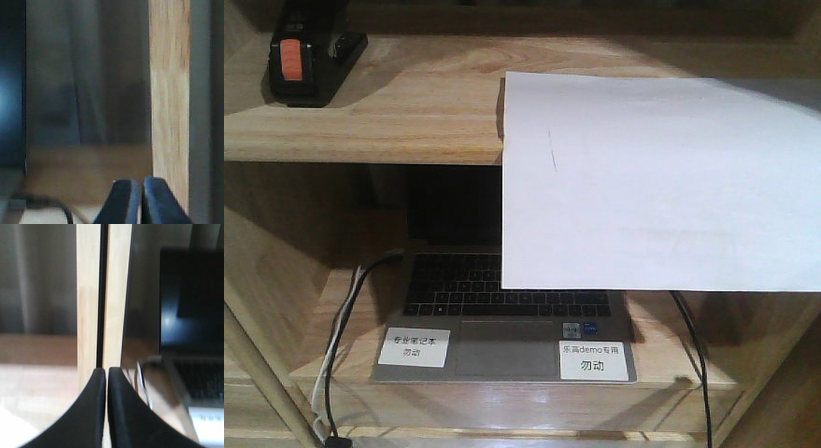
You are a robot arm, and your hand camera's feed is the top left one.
The image puts the spot at column 7, row 100 at a depth of 49.2 cm.
Between the spot at column 157, row 189 and the spot at column 46, row 72, the one closer to the camera is the spot at column 157, row 189.
The spot at column 37, row 7 lies at roughly 55.9 cm from the camera.
Measured from the camera, the spot at column 125, row 216 is 9.1 cm away.
The scene depth at the spot at column 30, row 167 is 50.3 cm.
The segment joining the spot at column 125, row 216 and the spot at column 157, row 189 has a length of 1.8 cm.
The estimated distance from the spot at column 7, row 100 to the spot at column 22, row 219 is 14.3 cm.
The z-distance from the camera to the spot at column 22, row 219 is 41.2 cm.
